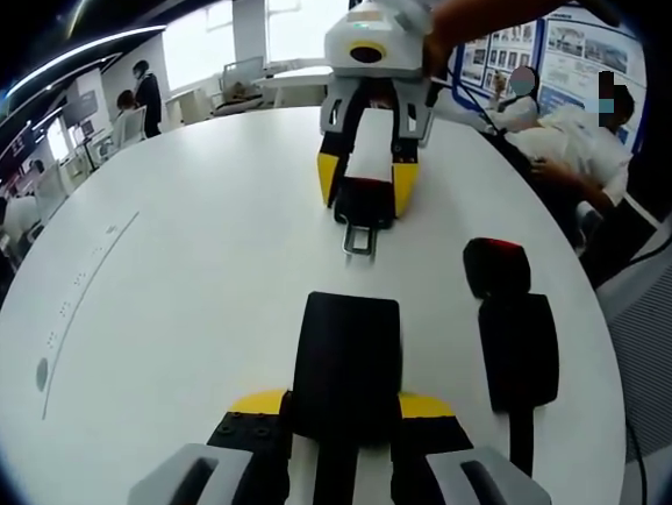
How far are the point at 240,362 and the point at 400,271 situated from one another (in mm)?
127

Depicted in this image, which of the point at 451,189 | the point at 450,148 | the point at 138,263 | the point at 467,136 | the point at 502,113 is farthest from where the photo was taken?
the point at 502,113

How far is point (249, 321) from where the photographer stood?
0.490 ft

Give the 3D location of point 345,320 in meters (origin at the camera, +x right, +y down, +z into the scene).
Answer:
(0.005, 0.032, 0.113)

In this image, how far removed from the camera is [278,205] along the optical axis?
0.778ft

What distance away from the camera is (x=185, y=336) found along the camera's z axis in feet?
0.456

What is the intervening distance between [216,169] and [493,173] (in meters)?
0.412

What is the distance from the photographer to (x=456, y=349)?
5.26 inches

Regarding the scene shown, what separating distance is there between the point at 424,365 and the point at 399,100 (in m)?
0.207

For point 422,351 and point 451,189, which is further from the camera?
point 451,189

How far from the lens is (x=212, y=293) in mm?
164

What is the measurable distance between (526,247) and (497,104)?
73.46 inches

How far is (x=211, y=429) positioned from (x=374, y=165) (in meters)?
0.311

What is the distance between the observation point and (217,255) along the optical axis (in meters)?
0.192

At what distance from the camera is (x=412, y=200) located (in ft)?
0.798

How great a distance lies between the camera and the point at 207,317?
0.151 metres

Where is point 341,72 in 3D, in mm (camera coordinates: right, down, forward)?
(5, -168, 184)

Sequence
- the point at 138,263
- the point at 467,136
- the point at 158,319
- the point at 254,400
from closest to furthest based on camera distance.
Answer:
the point at 254,400, the point at 158,319, the point at 138,263, the point at 467,136

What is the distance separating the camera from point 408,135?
186mm

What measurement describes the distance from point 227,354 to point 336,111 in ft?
0.721

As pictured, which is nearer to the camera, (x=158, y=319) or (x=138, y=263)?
(x=158, y=319)

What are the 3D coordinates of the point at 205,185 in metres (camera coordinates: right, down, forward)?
(-0.168, -0.090, 0.278)

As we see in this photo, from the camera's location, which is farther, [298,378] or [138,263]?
[138,263]
